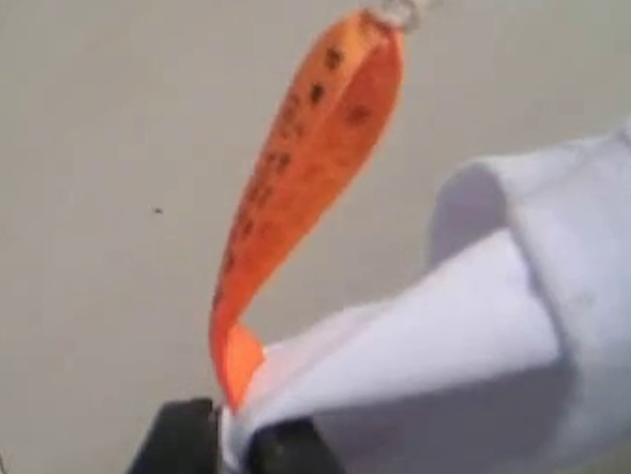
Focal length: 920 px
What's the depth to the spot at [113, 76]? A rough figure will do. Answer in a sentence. The spot at [113, 76] sits about 49 cm away.
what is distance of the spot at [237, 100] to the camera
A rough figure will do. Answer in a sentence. The camera is 45 cm from the spot at [237, 100].
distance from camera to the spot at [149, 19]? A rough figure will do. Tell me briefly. 48 cm from the camera.
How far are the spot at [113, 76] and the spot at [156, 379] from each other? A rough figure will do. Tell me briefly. About 16 cm apart.
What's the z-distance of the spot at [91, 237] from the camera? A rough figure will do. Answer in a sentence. It's roughly 49 cm from the lens.
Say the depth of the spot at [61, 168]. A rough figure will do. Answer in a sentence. The depth is 50 cm.
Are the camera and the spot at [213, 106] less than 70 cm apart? yes
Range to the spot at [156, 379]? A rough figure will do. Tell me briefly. About 45 cm from the camera.
